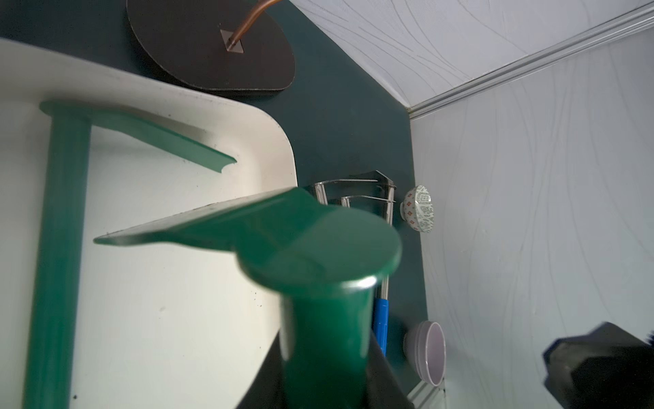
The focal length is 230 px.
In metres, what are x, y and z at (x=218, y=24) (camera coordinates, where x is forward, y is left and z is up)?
(0.287, 0.132, 0.205)

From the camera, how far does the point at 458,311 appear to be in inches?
24.90

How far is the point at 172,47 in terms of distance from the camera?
0.244m

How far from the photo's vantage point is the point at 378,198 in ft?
1.751

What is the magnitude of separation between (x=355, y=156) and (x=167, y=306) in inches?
15.61

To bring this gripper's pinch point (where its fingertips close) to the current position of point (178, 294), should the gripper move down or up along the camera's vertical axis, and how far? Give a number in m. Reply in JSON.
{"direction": "down", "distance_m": 0.040}

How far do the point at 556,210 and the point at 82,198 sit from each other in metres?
0.818

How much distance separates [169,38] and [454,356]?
0.863 meters

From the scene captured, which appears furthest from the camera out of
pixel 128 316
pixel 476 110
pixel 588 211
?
pixel 476 110

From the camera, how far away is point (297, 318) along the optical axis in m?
0.056

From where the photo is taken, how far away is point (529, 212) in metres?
0.563

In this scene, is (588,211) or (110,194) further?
(588,211)

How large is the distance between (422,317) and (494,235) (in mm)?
279

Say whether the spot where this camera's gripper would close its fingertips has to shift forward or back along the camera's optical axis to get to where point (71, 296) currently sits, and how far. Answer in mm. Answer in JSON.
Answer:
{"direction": "forward", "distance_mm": 72}

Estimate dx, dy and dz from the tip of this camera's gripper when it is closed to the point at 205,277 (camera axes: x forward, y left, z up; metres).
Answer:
(0.154, 0.128, -0.031)

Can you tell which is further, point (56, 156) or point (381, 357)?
point (56, 156)

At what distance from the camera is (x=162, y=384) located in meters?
0.210

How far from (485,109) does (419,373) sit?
0.648 metres

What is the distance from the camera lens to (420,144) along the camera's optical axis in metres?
0.743

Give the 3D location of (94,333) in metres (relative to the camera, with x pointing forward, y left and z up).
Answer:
(0.185, 0.185, -0.104)

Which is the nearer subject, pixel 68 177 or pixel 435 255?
pixel 68 177

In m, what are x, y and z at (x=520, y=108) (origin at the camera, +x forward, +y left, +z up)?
(0.594, -0.516, 0.218)

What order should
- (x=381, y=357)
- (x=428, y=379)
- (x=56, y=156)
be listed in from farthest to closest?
1. (x=428, y=379)
2. (x=56, y=156)
3. (x=381, y=357)

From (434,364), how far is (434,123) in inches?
24.17

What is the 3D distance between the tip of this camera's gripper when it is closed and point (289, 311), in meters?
0.047

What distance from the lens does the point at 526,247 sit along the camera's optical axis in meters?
0.560

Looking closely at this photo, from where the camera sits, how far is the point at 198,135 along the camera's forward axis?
25.9cm
